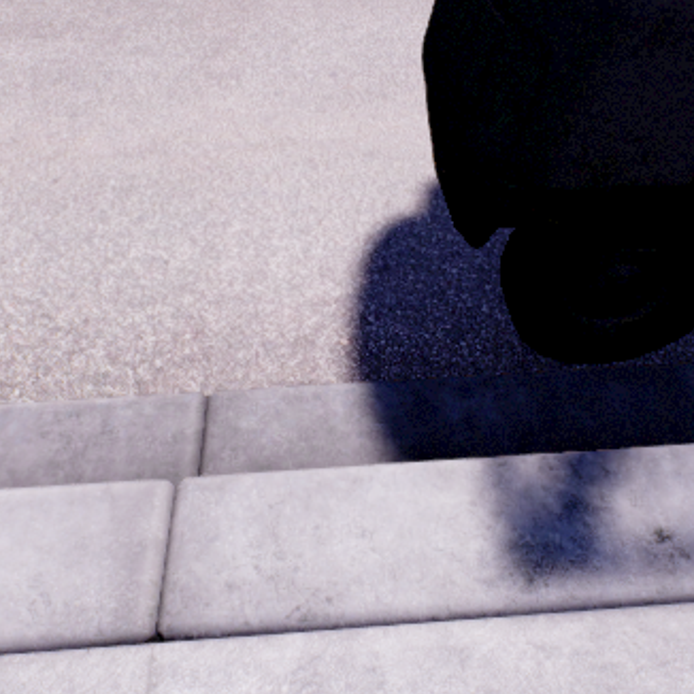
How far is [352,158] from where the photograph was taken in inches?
111

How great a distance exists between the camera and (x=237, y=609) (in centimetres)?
136

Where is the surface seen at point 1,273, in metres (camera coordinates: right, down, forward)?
(-1.21, -0.27, 2.39)

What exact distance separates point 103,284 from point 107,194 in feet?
1.71

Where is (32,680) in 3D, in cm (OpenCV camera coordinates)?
(-56, 59, 131)

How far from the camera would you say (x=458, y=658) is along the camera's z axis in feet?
4.32

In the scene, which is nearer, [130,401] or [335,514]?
[335,514]

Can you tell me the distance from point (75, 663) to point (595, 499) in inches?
42.0

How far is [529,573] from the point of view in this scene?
1389 millimetres

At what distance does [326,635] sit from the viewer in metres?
1.35

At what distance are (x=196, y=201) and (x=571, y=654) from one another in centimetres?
201

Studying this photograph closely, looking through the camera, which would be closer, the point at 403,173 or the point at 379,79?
the point at 403,173

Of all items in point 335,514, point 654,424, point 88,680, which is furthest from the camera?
point 654,424

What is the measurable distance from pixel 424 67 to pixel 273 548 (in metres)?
1.40

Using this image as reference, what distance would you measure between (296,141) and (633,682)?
2.32 metres

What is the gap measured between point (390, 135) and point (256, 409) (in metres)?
1.57

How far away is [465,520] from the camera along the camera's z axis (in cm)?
146

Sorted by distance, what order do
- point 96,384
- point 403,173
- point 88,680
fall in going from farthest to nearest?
point 403,173 > point 96,384 > point 88,680

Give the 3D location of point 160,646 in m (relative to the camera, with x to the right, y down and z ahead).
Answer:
(-0.35, 0.55, 1.34)

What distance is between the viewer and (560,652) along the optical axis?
4.34 feet

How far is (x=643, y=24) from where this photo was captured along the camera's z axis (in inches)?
50.2

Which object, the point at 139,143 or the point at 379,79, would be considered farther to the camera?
the point at 379,79

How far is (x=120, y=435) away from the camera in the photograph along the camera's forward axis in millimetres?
1870
